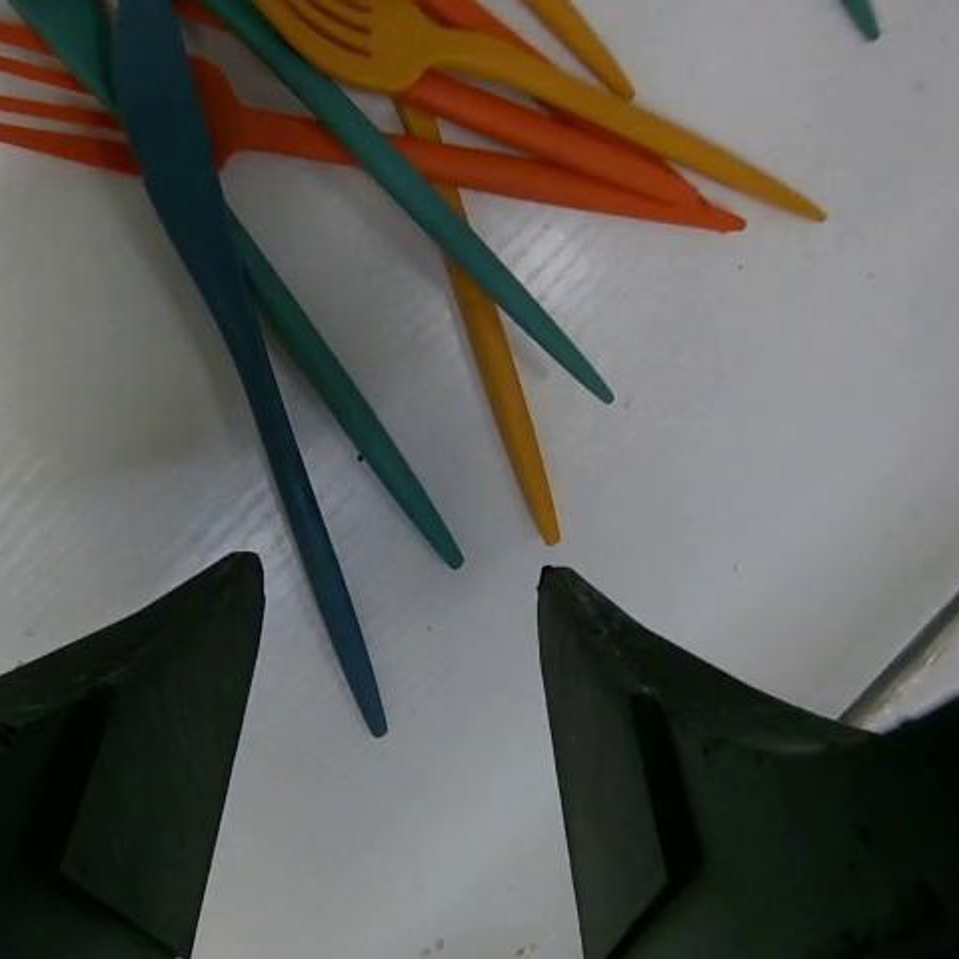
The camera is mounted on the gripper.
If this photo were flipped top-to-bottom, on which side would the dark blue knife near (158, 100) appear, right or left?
left
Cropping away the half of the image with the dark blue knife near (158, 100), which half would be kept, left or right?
right
